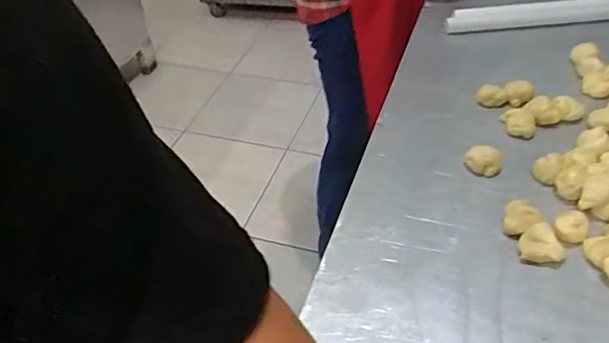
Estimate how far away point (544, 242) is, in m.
0.45
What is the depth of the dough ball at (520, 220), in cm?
47.5
